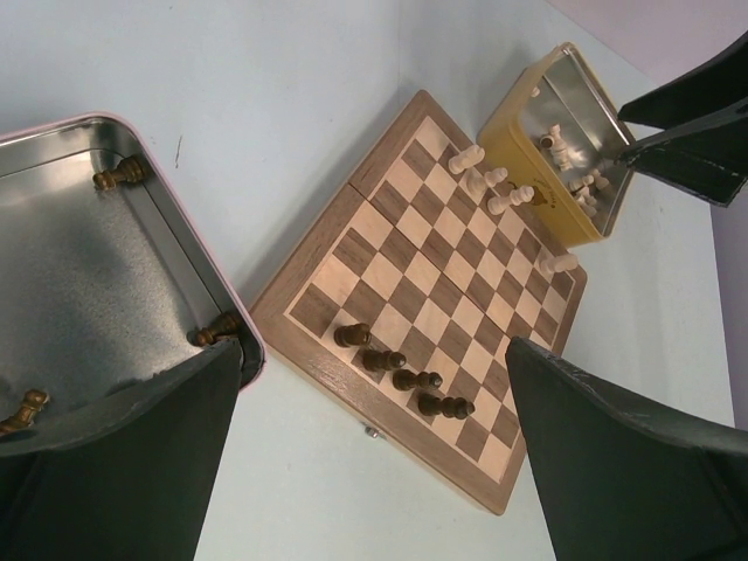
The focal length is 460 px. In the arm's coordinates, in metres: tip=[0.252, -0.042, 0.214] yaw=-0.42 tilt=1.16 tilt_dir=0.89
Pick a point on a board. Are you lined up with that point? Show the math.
Board: at (406, 256)
Going straight down, the gripper lands at: (226, 361)
Offset right in the picture ~ 0.138 m
Offset up in the picture ~ 0.090 m
Picture right, in the arm's axes = (cos(yaw), sin(yaw)) = (cos(-0.42), sin(-0.42)) = (0.913, -0.408)
Picture up, in the arm's axes = (-sin(yaw), cos(yaw)) = (0.408, 0.913)
Move = offset right * picture right + offset up * picture up = 0.138 * (0.913, -0.408) + 0.090 * (0.408, 0.913) = (0.163, 0.026) m
Target = tip + move = (0.252, -0.042) + (0.163, 0.026) = (0.415, -0.016) m
Distance to move = sqrt(0.163**2 + 0.026**2) = 0.165 m
Lined up (within 0.02 m)? 0.165 >= 0.02, so no
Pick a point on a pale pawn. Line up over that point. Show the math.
Pale pawn: at (523, 193)
Going straight down, the gripper lands at: (226, 361)
Offset right in the picture ~ 0.242 m
Offset up in the picture ~ 0.155 m
Picture right, in the arm's axes = (cos(yaw), sin(yaw)) = (cos(-0.42), sin(-0.42)) = (0.913, -0.408)
Picture up, in the arm's axes = (-sin(yaw), cos(yaw)) = (0.408, 0.913)
Move = offset right * picture right + offset up * picture up = 0.242 * (0.913, -0.408) + 0.155 * (0.408, 0.913) = (0.284, 0.043) m
Target = tip + move = (0.252, -0.042) + (0.284, 0.043) = (0.536, 0.001) m
Distance to move = sqrt(0.284**2 + 0.043**2) = 0.287 m
Already lined up (within 0.02 m)? 0.287 >= 0.02, so no
